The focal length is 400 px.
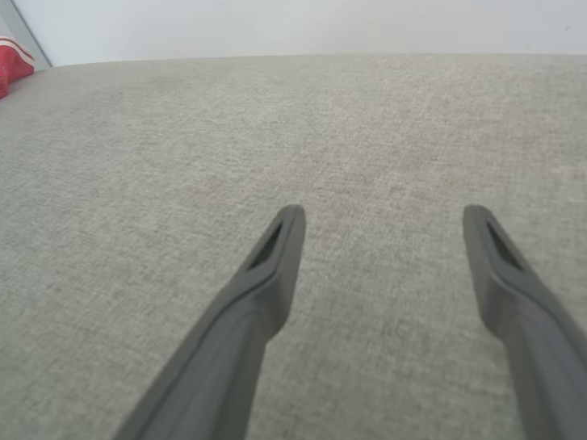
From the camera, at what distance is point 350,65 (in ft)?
0.863

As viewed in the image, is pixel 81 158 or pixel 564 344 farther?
pixel 81 158

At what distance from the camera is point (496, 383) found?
0.266ft

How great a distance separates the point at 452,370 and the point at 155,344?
8.0 centimetres

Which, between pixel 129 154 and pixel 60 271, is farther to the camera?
pixel 129 154

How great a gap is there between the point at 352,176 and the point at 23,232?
0.448ft

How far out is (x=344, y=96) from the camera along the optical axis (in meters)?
0.217

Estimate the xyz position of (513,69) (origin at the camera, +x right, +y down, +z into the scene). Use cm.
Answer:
(12.6, -8.8, 20.2)

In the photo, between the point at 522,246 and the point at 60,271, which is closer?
the point at 522,246

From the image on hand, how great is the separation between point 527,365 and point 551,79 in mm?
181

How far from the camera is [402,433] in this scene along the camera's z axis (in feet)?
0.266

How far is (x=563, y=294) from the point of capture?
0.295 ft

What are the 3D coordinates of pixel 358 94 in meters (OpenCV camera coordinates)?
(0.036, -0.070, 0.214)

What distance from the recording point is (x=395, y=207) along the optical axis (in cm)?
13.2

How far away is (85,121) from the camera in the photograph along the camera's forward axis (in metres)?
0.277

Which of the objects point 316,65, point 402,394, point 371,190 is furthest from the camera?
point 316,65

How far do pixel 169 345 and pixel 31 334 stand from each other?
4.9cm

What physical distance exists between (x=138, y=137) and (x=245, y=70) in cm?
10.7

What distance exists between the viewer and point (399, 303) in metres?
0.104

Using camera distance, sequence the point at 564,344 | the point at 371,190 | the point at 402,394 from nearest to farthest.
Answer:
the point at 564,344, the point at 402,394, the point at 371,190

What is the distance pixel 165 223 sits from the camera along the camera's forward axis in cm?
16.1

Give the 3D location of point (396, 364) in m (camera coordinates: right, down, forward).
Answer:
(0.024, 0.034, 0.092)

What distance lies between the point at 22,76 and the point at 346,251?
1.581ft
